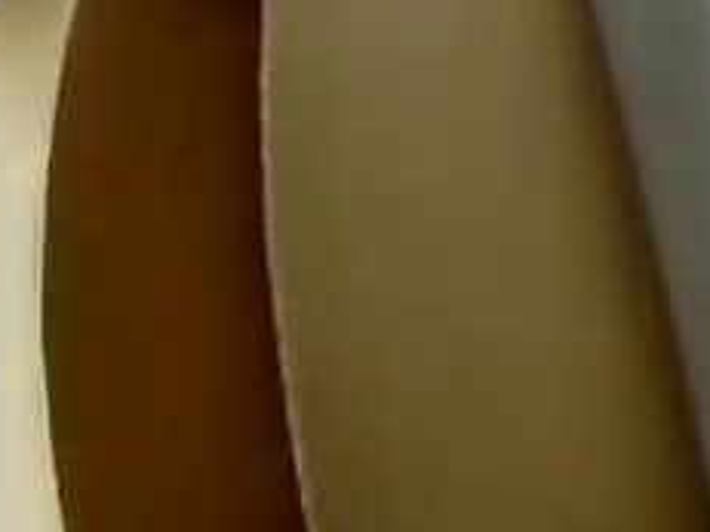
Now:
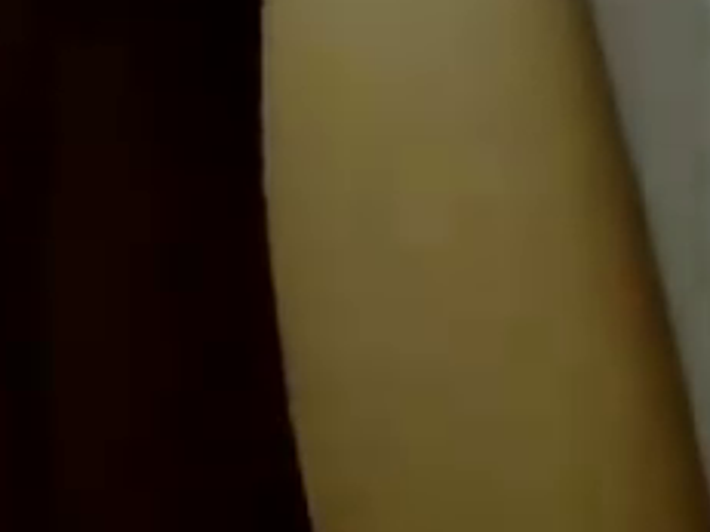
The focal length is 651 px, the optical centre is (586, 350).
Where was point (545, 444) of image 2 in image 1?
[547, 432]
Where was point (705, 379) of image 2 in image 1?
[705, 372]
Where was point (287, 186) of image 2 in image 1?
[290, 168]
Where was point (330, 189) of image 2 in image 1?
[333, 172]
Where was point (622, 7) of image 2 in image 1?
[619, 5]
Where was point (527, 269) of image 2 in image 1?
[527, 257]
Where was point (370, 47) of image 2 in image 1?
[372, 37]
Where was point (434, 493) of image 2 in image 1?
[437, 477]
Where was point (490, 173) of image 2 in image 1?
[490, 163]
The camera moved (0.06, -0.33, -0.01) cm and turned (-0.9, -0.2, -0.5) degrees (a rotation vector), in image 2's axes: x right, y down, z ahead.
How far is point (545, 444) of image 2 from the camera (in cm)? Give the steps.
Match in image 1: (547, 432)
Lens distortion: small
Without the rotation = (547, 432) rotated by (0.9, 0.2, 0.5) degrees = (549, 421)
Disparity in y = 421 - 444 = -23 px
Pixels from centre = 421 - 350 = 71 px
Depth = (focal length * move down - pixels from centre * move ahead) / disparity = (651 * (-0.33) - 71 * (-0.01)) / (-23) = (-214.83 - (-0.71)) / (-23) = -214.12 / (-23) = 9.3 cm
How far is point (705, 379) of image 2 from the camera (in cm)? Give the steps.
Match in image 1: (705, 372)
Lens distortion: small
Without the rotation = (705, 372) rotated by (0.9, 0.2, 0.5) degrees = (707, 363)
Disparity in y = 363 - 379 = -16 px
Pixels from centre = 363 - 350 = 13 px
Depth = (focal length * move down - pixels from centre * move ahead) / disparity = (651 * (-0.33) - 13 * (-0.01)) / (-16) = (-214.83 - (-0.13)) / (-16) = -214.7 / (-16) = 13.4 cm
